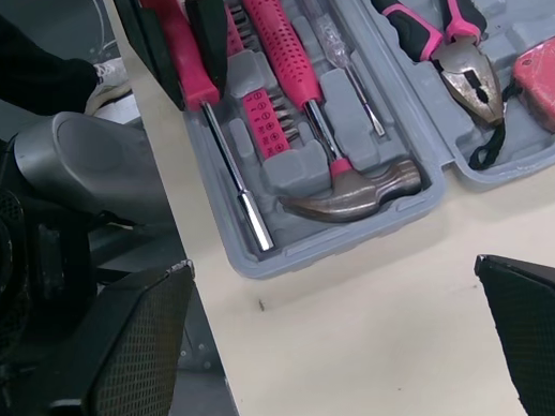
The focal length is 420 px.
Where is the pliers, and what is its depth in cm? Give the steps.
Pixel: (469, 77)
Endpoints: (411, 59), (480, 14)
Span in the image = √((480 − 411)² + (59 − 14)²) = 82 px
True span ≈ 4.7 cm
Distance from the camera = focal length × true span ÷ span in the image = 420 × 4.7 ÷ 82 = 24.1 cm
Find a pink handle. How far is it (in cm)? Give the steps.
Pixel: (296, 75)
Endpoints: (266, 51), (297, 37)
Span in the image = √((297 − 266)² + (51 − 37)²) = 34 px
True span ≈ 2.1 cm
Distance from the camera = focal length × true span ÷ span in the image = 420 × 2.1 ÷ 34 = 25.9 cm
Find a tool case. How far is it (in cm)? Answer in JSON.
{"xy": [529, 8], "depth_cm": 24.5}
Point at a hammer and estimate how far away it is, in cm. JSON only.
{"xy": [358, 197], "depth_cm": 22.1}
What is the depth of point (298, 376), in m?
0.21
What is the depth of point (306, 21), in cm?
27.1
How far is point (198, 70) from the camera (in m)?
0.23
